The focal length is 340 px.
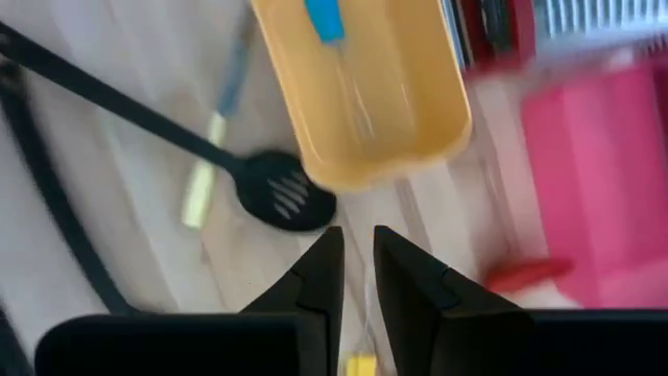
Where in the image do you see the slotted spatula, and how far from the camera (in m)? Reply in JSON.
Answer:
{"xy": [280, 198], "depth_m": 0.332}

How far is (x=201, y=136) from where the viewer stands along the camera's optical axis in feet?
1.064

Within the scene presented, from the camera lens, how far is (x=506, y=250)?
1.249ft

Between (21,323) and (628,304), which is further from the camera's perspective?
(628,304)

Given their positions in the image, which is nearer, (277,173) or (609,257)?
(277,173)

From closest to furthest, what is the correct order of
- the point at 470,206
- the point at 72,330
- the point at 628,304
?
the point at 72,330
the point at 470,206
the point at 628,304

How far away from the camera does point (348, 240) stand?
0.354m

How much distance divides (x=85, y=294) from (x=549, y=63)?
48.3 centimetres

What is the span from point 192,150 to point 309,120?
0.112m

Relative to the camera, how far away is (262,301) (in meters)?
0.063

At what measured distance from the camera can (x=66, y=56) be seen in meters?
0.302

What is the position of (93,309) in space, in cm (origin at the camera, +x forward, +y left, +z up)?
(32.2, 22.9, -11.9)

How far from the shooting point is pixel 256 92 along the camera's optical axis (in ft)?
1.078

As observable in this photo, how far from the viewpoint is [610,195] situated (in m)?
0.391

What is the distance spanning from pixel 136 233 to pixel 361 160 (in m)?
0.229

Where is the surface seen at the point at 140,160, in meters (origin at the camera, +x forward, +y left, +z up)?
(0.318, 0.180, 0.024)

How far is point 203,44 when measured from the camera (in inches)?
12.51

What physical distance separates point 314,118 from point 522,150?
233 mm
